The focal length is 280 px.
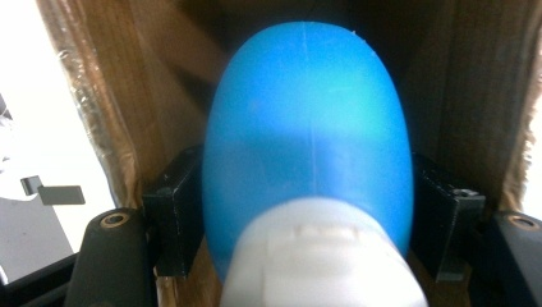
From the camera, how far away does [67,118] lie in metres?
0.245

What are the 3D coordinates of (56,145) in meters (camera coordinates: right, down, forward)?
(-0.198, -0.007, 0.255)

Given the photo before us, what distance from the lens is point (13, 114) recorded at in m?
0.249

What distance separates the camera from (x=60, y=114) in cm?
24.4

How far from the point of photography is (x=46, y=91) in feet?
0.778

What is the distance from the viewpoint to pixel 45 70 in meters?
0.230

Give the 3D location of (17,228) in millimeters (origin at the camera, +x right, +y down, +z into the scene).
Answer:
(-707, 211, 770)

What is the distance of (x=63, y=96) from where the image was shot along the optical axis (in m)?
0.237

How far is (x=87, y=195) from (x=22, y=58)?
131mm

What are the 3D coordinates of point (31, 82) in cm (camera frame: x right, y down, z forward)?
(-20.4, -6.1, 23.5)

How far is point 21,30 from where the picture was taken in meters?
0.220

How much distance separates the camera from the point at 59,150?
0.845ft

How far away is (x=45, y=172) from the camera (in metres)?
0.267
